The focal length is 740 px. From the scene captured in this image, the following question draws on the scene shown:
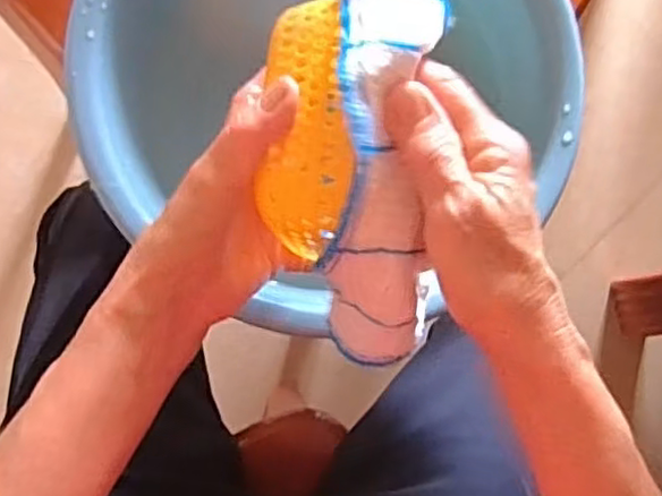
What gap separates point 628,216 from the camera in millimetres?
1059

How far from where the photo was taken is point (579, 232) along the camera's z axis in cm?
104.3

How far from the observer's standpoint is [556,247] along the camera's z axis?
102.7 cm

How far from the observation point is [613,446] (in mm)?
300

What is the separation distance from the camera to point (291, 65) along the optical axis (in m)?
0.33

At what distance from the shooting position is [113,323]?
0.33 metres

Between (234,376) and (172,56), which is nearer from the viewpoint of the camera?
(172,56)

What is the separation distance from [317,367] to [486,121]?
2.329 feet

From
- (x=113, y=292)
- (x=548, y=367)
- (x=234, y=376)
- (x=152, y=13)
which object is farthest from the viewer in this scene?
(x=234, y=376)

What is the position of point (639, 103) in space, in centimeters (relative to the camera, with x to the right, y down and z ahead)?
(45.4, -21.1, 108.8)

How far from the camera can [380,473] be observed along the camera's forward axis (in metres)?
0.54

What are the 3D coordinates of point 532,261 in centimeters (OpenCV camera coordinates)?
(8.0, 0.5, 29.2)

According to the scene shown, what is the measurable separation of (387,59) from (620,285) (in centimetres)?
81.1

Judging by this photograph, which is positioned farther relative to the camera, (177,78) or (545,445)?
(177,78)

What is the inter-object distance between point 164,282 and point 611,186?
890mm

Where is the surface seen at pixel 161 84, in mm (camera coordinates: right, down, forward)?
(-115, -110, 517)

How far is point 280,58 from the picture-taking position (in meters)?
0.33

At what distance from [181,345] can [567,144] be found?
28.1 cm

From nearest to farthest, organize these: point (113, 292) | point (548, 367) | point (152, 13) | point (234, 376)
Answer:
point (548, 367)
point (113, 292)
point (152, 13)
point (234, 376)

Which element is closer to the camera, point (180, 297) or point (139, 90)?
point (180, 297)

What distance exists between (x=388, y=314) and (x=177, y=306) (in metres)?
0.10

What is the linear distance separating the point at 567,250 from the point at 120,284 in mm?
819

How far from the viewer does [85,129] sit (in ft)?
1.48
